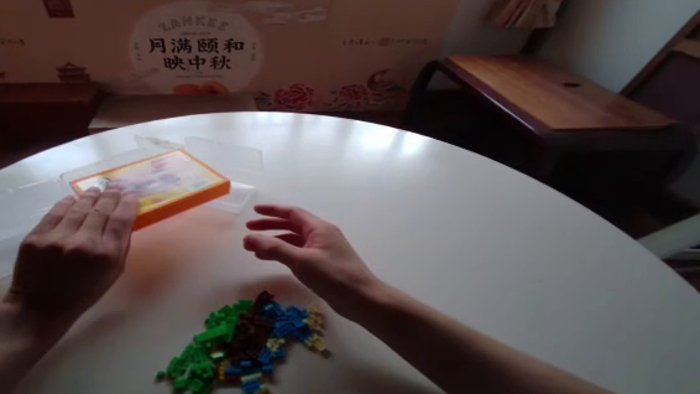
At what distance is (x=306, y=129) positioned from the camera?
2.39m

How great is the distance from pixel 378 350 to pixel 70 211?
29.0 centimetres

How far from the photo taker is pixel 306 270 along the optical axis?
0.31 metres

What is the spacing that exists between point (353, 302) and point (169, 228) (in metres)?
0.22

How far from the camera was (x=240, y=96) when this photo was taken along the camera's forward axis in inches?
72.98

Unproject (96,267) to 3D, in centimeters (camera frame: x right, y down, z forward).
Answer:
(-18.4, 7.0, 26.6)

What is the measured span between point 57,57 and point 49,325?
185.4cm

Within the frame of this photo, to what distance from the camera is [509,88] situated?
155.5 cm

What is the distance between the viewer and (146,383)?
28.5 centimetres

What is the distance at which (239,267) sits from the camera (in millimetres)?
388

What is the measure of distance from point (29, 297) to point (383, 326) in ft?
0.83

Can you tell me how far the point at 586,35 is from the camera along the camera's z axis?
1780 millimetres

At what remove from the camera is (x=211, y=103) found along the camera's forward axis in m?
1.81

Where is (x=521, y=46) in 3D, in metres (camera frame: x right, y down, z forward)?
(0.805, -0.969, 2.039)

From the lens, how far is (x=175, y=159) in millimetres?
389

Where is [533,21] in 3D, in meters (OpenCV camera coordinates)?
(0.803, -1.050, 1.897)
